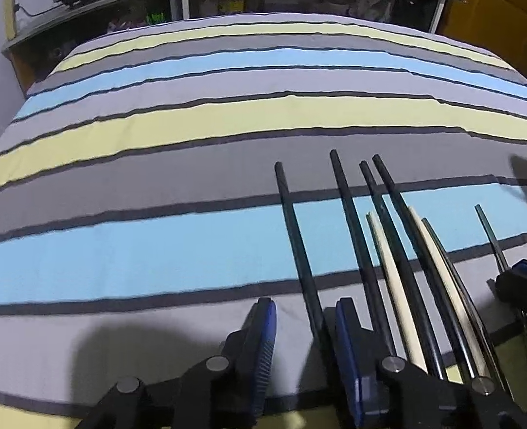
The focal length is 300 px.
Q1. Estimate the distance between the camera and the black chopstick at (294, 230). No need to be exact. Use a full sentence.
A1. From the look of it, the black chopstick at (294, 230) is 0.15 meters from the camera.

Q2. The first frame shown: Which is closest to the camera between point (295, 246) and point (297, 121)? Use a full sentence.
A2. Of point (295, 246) and point (297, 121), the one in front from the camera's view is point (295, 246).

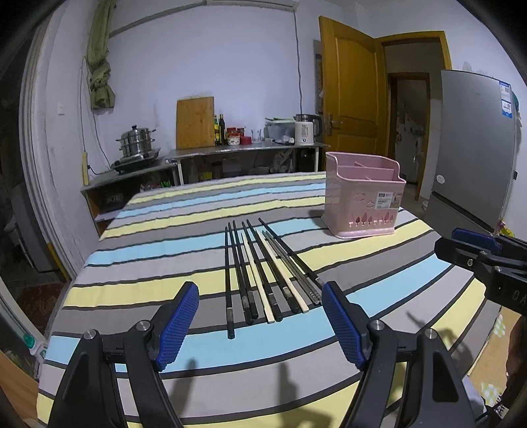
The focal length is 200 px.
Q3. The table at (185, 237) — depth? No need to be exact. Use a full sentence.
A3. The table at (185, 237) sits 0.36 meters from the camera.

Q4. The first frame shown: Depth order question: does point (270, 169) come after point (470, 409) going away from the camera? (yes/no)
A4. Yes

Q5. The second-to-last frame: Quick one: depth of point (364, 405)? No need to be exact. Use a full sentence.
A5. From the lens, point (364, 405) is about 0.06 meters away.

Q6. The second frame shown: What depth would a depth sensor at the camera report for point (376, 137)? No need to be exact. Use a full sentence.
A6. Point (376, 137) has a depth from the camera of 1.62 meters.

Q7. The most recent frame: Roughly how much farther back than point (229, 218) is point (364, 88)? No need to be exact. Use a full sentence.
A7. Taking point (229, 218) as the reference, point (364, 88) is farther away by 0.90 meters.

